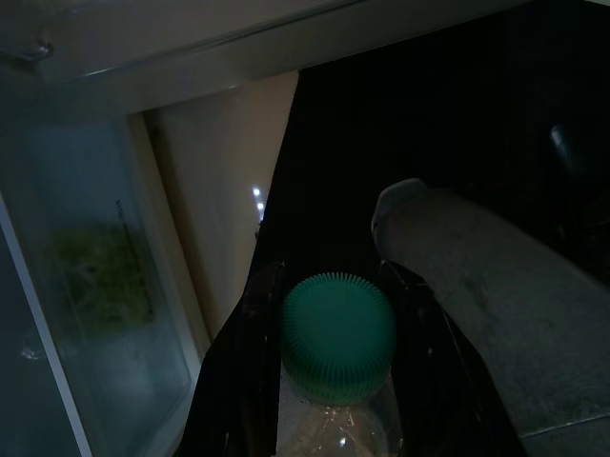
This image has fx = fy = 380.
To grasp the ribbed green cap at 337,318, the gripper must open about 26 mm.
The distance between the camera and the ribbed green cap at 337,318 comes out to 89 mm.
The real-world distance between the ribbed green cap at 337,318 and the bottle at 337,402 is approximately 18 mm.
